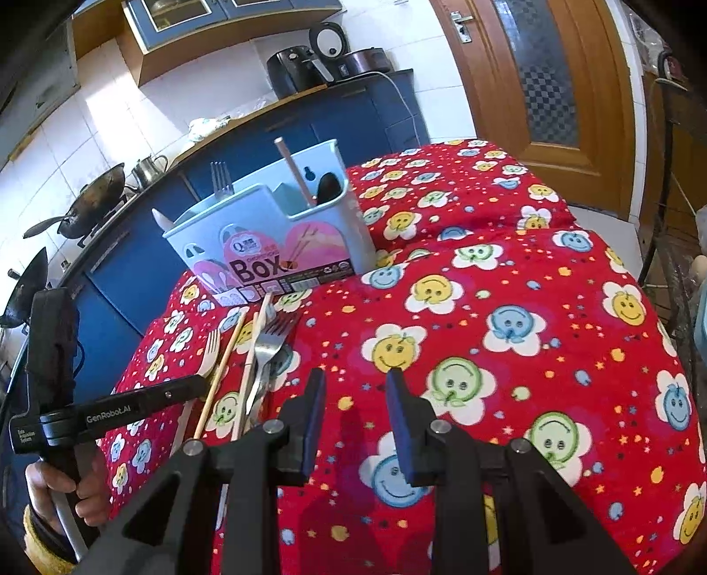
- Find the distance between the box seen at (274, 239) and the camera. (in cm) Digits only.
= 21.1
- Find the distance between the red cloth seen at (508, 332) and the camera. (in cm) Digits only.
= 13.7
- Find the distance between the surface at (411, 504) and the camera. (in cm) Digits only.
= 9.5
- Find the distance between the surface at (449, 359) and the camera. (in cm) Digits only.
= 14.1
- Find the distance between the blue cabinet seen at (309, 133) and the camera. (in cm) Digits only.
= 80.1
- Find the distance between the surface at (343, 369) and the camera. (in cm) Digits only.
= 16.6
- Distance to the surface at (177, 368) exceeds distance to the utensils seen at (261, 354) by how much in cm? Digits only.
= 5.6
